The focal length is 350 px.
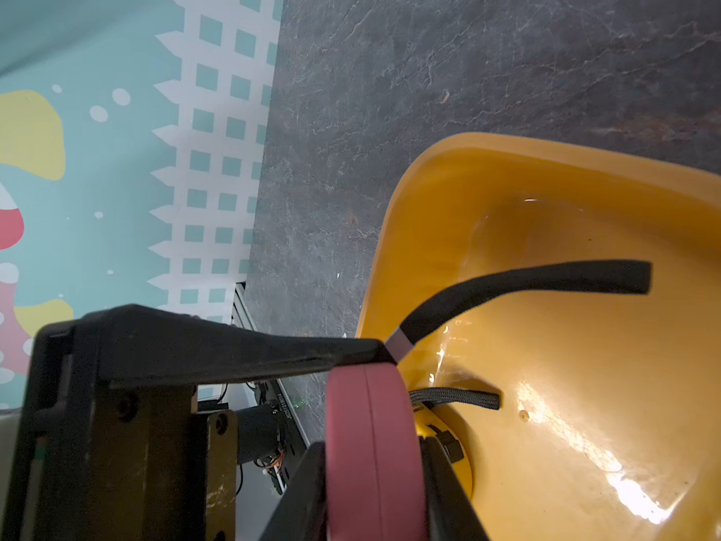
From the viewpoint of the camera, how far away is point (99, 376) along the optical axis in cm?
9.6

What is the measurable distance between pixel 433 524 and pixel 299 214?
0.406 m

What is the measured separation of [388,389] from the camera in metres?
0.084

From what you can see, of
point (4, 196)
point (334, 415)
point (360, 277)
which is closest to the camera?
point (334, 415)

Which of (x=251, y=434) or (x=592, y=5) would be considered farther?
(x=251, y=434)

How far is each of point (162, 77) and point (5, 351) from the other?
47.1cm

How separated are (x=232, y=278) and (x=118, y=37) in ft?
1.277

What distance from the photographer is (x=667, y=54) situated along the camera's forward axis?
0.138 meters

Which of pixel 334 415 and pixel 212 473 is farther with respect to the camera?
pixel 212 473

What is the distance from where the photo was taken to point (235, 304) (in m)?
0.719

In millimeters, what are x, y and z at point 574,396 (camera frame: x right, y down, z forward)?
(104, 57, 163)

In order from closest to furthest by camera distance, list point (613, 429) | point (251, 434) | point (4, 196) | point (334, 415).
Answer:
1. point (334, 415)
2. point (613, 429)
3. point (251, 434)
4. point (4, 196)

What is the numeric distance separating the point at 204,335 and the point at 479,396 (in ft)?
0.527

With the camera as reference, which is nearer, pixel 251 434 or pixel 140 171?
pixel 251 434

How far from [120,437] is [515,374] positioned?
0.588 feet

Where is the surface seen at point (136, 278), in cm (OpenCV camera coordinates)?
(-38.8, 1.4, 61.4)

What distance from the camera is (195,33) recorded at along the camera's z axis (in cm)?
51.0

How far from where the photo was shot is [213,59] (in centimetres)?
53.4

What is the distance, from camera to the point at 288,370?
0.336 feet

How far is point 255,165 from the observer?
0.632 metres

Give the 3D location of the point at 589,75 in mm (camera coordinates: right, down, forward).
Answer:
(111, -88, 163)

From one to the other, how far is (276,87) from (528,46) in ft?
1.387

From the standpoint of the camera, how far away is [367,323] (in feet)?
0.678
